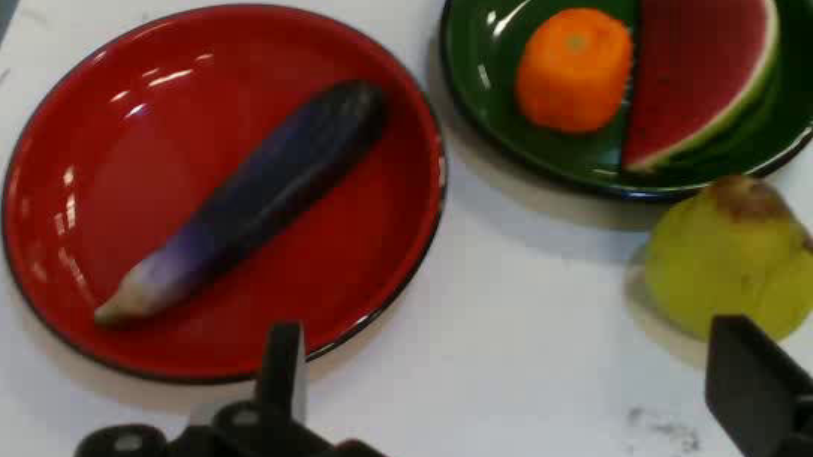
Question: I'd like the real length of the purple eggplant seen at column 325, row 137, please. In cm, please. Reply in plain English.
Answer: Lengthwise, the purple eggplant seen at column 325, row 137 comes in at around 18.5 centimetres.

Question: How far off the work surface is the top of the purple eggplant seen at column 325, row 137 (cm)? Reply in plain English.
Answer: Measured up from the work surface, the highest point of the purple eggplant seen at column 325, row 137 is at 4.4 centimetres.

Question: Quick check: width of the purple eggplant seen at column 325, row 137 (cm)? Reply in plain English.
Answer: From the image, the width of the purple eggplant seen at column 325, row 137 is estimated at 4.0 centimetres.

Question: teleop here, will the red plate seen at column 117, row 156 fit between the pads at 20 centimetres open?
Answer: Nope.

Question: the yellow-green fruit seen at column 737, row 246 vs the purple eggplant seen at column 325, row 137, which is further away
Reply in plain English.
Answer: Between the yellow-green fruit seen at column 737, row 246 and the purple eggplant seen at column 325, row 137, the one lying at greater depth is the purple eggplant.

